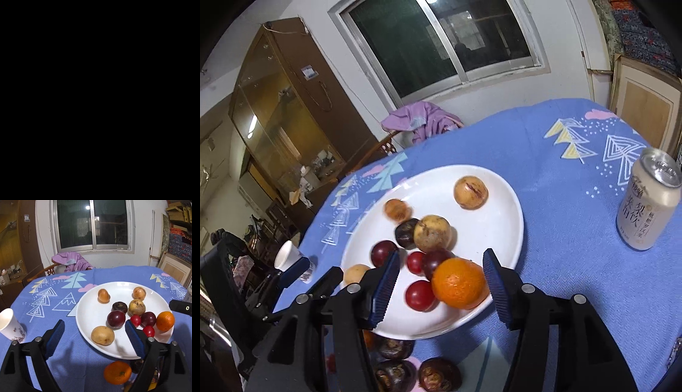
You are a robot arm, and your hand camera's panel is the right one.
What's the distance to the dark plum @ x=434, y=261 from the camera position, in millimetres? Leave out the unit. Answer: 173
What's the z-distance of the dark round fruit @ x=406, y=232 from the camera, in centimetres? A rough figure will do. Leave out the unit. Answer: 24
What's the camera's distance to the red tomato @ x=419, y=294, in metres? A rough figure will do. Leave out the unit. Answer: 0.16
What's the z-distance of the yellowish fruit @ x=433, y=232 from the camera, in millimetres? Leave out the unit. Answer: 200
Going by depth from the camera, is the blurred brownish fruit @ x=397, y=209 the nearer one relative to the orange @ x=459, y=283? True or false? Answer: false
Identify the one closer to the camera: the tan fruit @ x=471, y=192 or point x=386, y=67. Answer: tan fruit @ x=471, y=192
